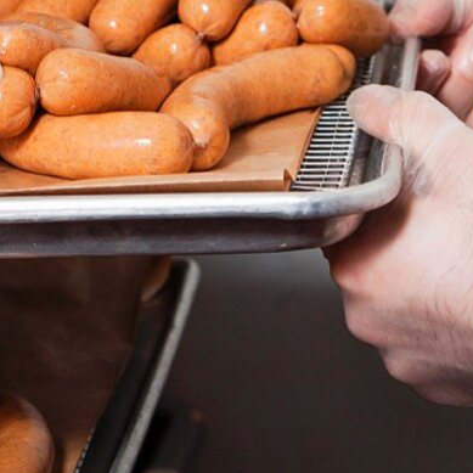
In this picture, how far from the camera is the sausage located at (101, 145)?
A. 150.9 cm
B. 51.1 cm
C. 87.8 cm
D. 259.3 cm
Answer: C
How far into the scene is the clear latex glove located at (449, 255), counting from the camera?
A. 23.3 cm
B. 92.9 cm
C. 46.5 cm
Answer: B
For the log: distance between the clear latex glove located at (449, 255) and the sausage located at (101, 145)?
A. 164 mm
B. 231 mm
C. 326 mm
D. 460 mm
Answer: A
